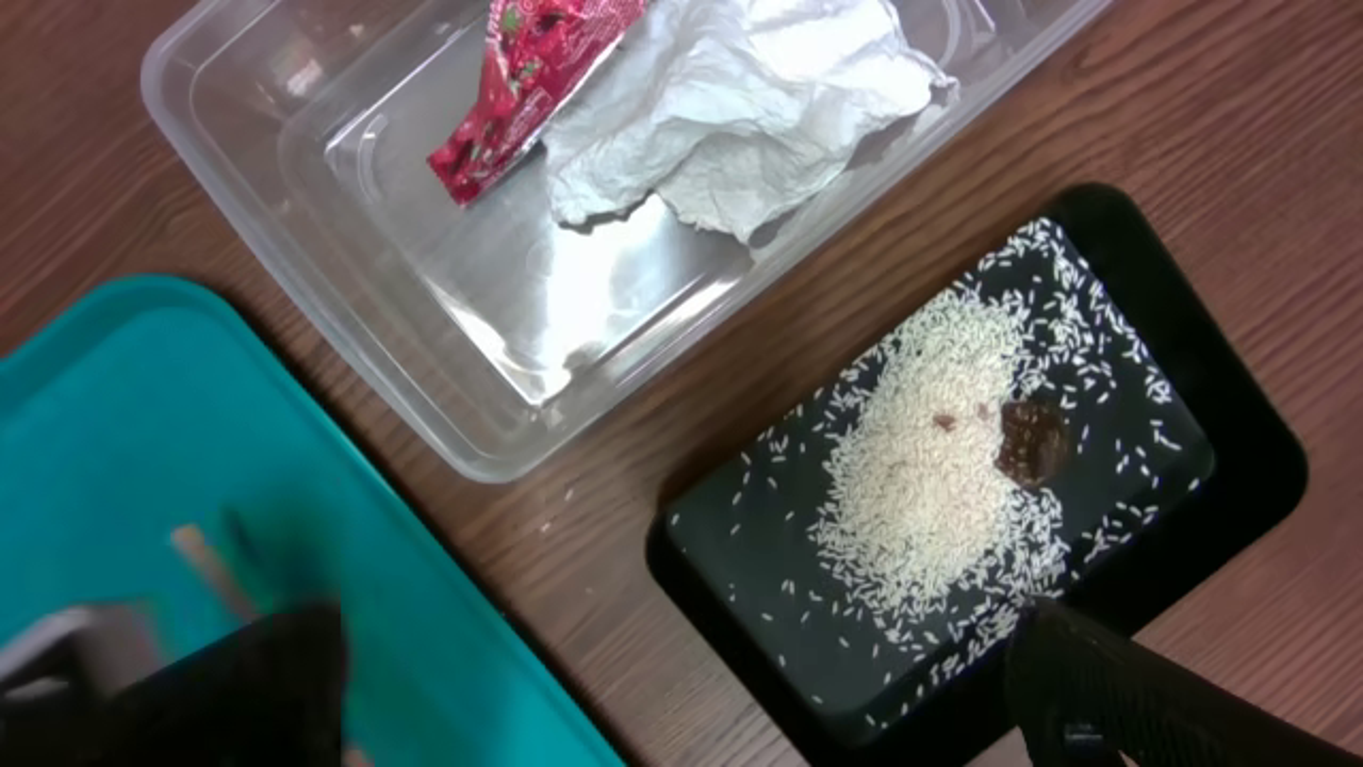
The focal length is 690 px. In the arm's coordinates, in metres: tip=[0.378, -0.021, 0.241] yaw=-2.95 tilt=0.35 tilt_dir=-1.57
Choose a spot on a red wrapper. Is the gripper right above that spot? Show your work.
Red wrapper: at (550, 35)
Where the gripper would land: (642, 408)
Offset right in the picture ≈ -0.039 m
Offset up in the picture ≈ 0.160 m
Picture right, in the arm's axes = (cos(yaw), sin(yaw)) = (cos(-2.95), sin(-2.95)) = (-0.982, -0.190)
Picture up, in the arm's axes = (-sin(yaw), cos(yaw)) = (0.190, -0.982)
Move = offset right * picture right + offset up * picture up = -0.039 * (-0.982, -0.190) + 0.160 * (0.190, -0.982) = (0.069, -0.150) m
New position = tip + move = (0.378, -0.021) + (0.069, -0.150) = (0.447, -0.171) m
Distance to move = sqrt(0.069^2 + (-0.150)^2) = 0.165 m
Lined up (within 0.02 m)? 0.165 >= 0.02, so no
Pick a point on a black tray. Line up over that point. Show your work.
Black tray: at (1138, 578)
Where the gripper would land: (642, 408)
Offset right in the picture ≈ 0.249 m
Offset up in the picture ≈ -0.085 m
Picture right, in the arm's axes = (cos(yaw), sin(yaw)) = (cos(-2.95), sin(-2.95)) = (-0.982, -0.190)
Picture up, in the arm's axes = (-sin(yaw), cos(yaw)) = (0.190, -0.982)
Move = offset right * picture right + offset up * picture up = 0.249 * (-0.982, -0.190) + (-0.085) * (0.190, -0.982) = (-0.261, 0.036) m
New position = tip + move = (0.378, -0.021) + (-0.261, 0.036) = (0.117, 0.015) m
Distance to move = sqrt((-0.261)^2 + 0.036^2) = 0.263 m
Lined up before moving (within 0.02 m)? 0.263 >= 0.02, so no
